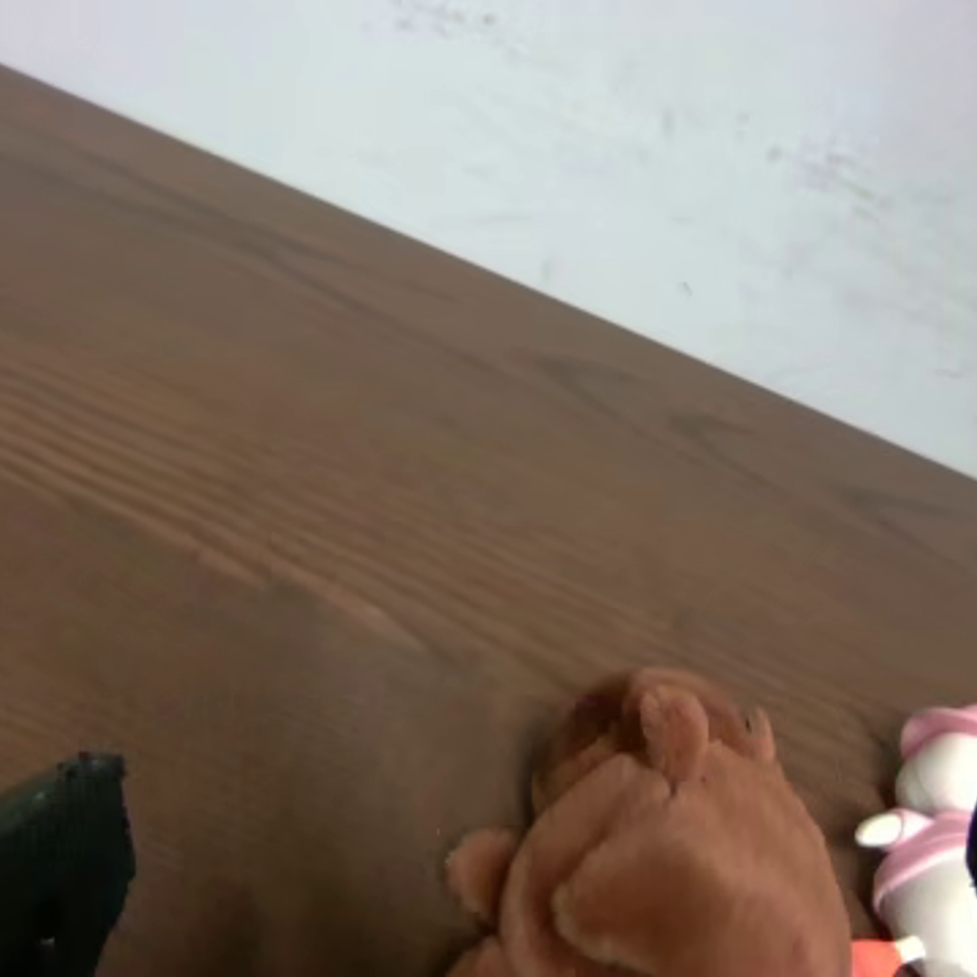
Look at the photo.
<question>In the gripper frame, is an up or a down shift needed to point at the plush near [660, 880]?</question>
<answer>Down.</answer>
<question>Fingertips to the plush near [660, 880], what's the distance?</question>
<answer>4.0 inches.</answer>
